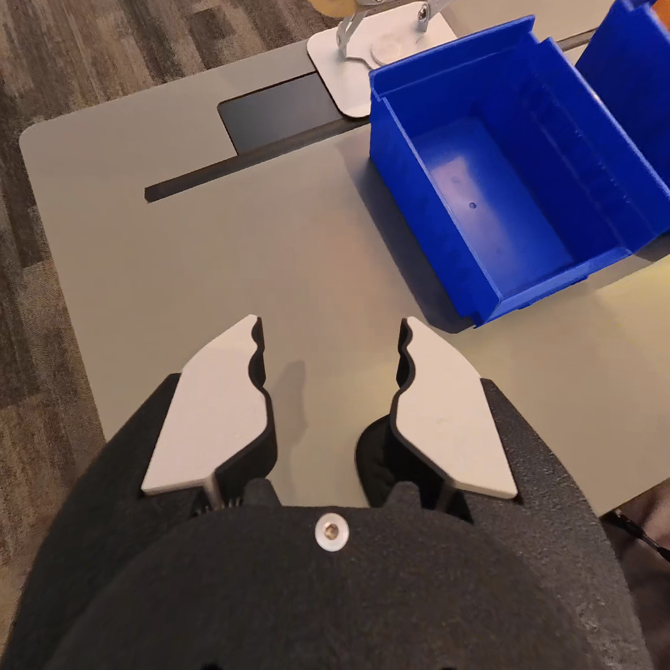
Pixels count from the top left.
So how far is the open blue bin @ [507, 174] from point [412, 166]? Roughly 200 mm.
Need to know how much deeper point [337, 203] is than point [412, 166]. Approximately 89 mm.
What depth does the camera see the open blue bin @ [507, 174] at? Roughly 400 mm.
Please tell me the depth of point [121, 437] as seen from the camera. I'd say 69 mm.
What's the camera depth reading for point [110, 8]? Maybe 1393 mm.
